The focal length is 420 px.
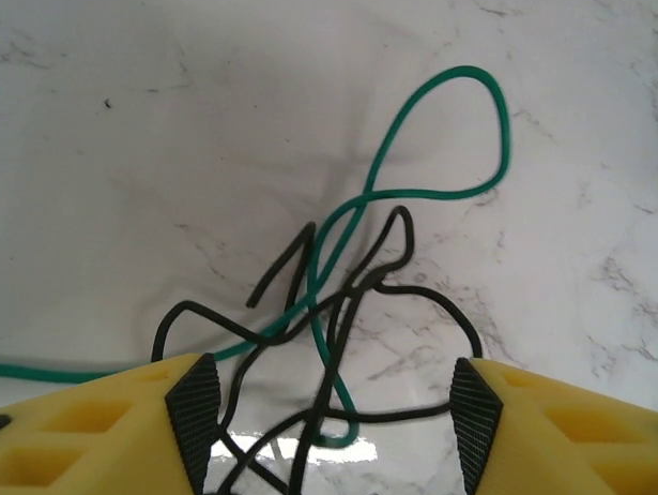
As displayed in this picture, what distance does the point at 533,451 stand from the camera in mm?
60

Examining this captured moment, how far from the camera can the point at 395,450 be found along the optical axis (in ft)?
0.51

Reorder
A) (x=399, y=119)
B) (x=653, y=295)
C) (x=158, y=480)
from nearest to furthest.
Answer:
(x=158, y=480), (x=399, y=119), (x=653, y=295)

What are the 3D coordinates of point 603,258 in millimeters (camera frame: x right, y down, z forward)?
(132, 5, 198)

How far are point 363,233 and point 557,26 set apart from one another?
0.414 ft

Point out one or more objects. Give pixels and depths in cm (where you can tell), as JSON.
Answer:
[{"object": "marble table", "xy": [152, 121], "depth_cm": 11.6}, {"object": "green cable", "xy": [505, 132]}]

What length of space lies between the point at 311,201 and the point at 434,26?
0.262ft

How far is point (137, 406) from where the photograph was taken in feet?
0.23

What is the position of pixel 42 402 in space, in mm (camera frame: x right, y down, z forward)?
(-49, 26, 70)

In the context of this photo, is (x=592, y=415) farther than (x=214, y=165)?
No

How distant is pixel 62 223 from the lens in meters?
0.11

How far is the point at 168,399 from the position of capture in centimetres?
7.2

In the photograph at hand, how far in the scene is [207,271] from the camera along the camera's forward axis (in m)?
0.12

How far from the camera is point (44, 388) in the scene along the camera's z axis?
0.360ft

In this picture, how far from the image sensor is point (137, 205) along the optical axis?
0.379 ft

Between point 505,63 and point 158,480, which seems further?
point 505,63

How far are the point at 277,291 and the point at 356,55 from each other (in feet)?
0.27

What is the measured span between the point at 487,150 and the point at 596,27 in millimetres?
85
